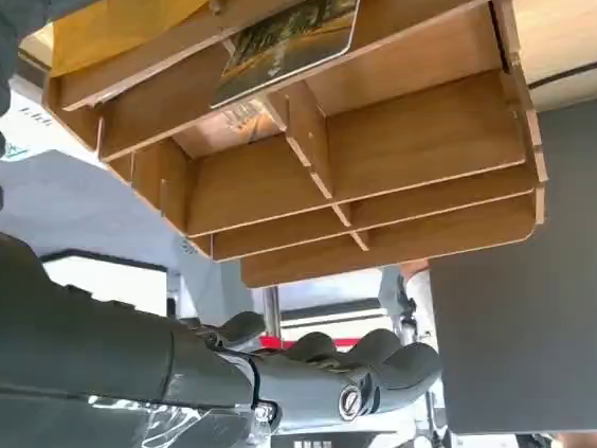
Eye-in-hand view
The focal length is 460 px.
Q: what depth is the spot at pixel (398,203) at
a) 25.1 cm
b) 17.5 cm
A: a
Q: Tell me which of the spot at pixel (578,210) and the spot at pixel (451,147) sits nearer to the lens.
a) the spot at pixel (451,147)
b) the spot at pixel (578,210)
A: a
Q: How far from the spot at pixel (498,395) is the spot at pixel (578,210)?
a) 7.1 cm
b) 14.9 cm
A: b
